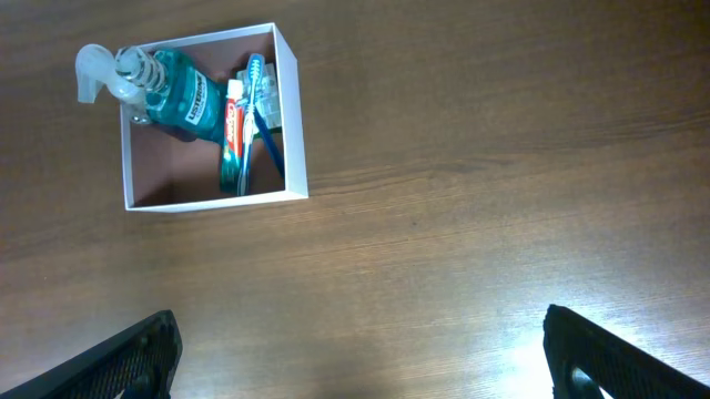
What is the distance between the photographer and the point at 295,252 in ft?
1.544

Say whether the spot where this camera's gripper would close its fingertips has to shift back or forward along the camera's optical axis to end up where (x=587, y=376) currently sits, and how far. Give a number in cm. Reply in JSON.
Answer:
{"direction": "back", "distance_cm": 2.2}

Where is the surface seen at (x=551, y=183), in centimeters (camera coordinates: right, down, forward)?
(24.5, -1.8, 43.8)

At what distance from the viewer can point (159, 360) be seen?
0.089 m

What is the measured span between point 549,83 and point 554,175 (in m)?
0.117

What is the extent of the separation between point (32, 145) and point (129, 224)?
201mm

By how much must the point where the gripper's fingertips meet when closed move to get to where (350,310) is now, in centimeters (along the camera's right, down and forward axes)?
(-0.2, 10.8, 36.2)

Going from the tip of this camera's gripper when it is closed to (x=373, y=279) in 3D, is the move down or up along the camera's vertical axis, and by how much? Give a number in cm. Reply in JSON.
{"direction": "down", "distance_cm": 6.8}

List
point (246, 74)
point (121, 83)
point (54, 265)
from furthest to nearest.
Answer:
point (54, 265) > point (246, 74) > point (121, 83)

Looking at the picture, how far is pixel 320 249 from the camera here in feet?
1.532

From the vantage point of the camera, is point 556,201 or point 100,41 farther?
point 100,41

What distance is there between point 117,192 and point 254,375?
1.048 ft

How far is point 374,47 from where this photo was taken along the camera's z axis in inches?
18.88

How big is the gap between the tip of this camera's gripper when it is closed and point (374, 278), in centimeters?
36.8

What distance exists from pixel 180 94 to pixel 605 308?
535 millimetres

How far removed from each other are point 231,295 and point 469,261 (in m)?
0.312

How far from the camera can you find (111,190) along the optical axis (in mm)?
510

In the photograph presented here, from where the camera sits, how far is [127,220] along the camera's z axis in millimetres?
504

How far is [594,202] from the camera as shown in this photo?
0.431 metres

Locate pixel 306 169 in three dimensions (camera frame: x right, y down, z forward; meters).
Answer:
(-0.059, -0.039, 0.478)

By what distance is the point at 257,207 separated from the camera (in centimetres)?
48.1

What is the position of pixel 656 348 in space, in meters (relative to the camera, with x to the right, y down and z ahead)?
(0.351, 0.173, 0.411)

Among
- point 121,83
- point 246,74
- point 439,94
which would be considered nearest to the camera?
point 121,83

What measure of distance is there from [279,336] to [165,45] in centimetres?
38.1

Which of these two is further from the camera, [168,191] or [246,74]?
[168,191]

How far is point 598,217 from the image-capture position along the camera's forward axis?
429mm
